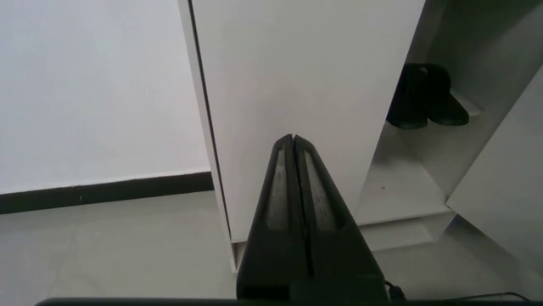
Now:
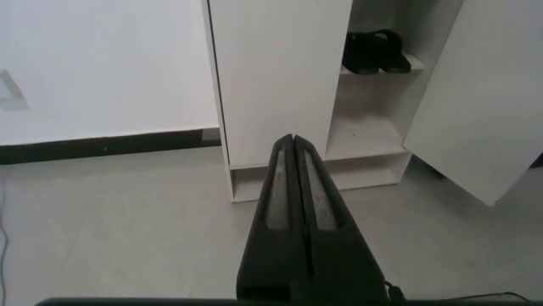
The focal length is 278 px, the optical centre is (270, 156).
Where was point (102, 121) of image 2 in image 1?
[74, 168]
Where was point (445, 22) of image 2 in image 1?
[524, 59]
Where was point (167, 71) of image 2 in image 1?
[151, 111]
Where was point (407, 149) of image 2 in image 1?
[451, 208]
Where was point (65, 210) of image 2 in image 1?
[26, 283]
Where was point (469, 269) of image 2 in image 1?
out of view
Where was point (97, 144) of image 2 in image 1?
[70, 193]
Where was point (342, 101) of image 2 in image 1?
hidden
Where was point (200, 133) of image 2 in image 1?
[195, 177]
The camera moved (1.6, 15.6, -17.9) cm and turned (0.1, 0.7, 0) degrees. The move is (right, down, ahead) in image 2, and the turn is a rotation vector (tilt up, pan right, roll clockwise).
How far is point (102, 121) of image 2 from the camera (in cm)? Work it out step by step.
Match in image 1: (74, 168)
Lens distortion: small
Without the rotation = (74, 168) rotated by (-0.1, -0.7, 0) degrees = (69, 169)
Disparity in y = 169 − 121 = 48 px
Pixels from centre = 169 − 156 = 13 px
Depth = (focal length × move down − pixels from centre × move ahead) ÷ disparity = (278 × 15.6 − 13 × (-17.9)) ÷ 48 = (4336.8 − (-232.7)) ÷ 48 = 4569.5 ÷ 48 = 95.2 cm
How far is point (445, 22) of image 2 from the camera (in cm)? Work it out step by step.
Match in image 1: (524, 59)
Lens distortion: small
Without the rotation = (524, 59) rotated by (-0.1, -0.7, 0) degrees = (518, 61)
Disparity in x = 518 − 445 = 73 px
Pixels from centre = 518 − 270 = 248 px
Depth = (focal length × move right − pixels from centre × move ahead) ÷ disparity = (278 × 1.6 − 248 × (-17.9)) ÷ 73 = (444.8 − (-4439.2)) ÷ 73 = 4884 ÷ 73 = 66.9 cm
